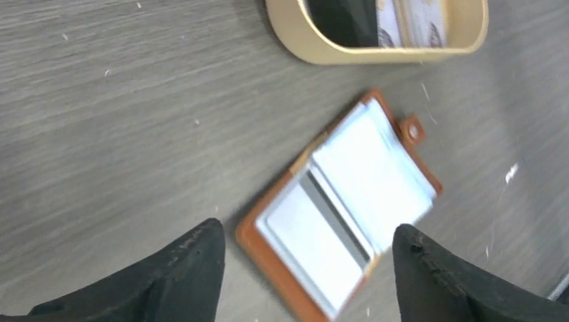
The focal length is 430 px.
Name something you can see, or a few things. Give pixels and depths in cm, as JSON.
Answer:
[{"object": "card holder", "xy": [340, 207], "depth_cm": 29.8}]

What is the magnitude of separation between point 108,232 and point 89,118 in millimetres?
60

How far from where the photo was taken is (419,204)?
1.082 ft

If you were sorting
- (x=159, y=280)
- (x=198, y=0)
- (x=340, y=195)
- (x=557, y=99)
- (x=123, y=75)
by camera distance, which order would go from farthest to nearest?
(x=557, y=99), (x=340, y=195), (x=198, y=0), (x=123, y=75), (x=159, y=280)

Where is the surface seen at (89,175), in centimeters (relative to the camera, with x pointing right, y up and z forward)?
(-10.0, -0.8, 22.8)

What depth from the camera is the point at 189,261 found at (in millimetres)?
109

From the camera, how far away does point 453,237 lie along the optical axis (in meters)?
0.376

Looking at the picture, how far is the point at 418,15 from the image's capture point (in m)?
0.332

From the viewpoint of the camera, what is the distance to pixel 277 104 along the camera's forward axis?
0.945 feet

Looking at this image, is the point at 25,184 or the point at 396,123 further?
the point at 396,123

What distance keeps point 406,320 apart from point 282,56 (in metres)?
0.209

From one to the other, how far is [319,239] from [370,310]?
83 millimetres

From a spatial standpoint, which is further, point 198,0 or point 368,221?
point 368,221

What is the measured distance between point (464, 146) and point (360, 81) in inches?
5.27

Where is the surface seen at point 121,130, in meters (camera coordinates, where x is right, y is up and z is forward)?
(-0.087, 0.016, 0.237)

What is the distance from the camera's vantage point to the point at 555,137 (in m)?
0.482

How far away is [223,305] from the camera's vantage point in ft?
0.853

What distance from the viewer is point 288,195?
0.898 feet
